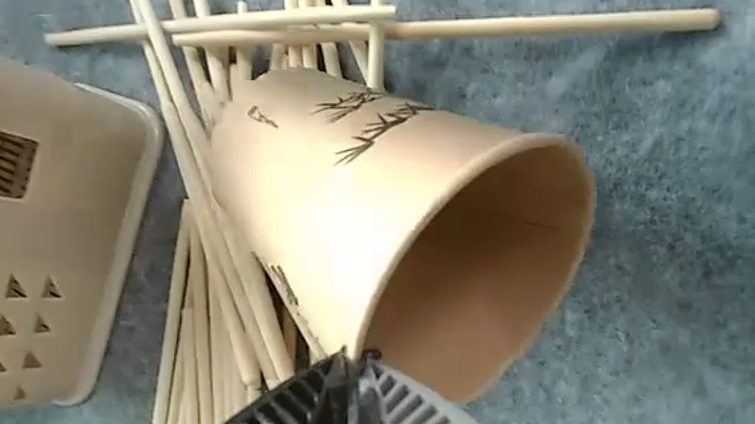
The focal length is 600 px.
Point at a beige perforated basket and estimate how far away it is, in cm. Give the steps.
Location: (66, 220)
Opposite edges: (53, 75), (53, 403)
Apparent size = 403 − 75 = 328 px
Physical size ≈ 13.7 cm
Distance from the camera = focal length × physical size ÷ apparent size = 600 × 13.7 ÷ 328 = 25.1 cm
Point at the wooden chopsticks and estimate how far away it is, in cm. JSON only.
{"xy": [208, 238], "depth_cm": 24.0}
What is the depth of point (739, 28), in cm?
17.7
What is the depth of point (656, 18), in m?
0.181
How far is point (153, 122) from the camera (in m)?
0.263
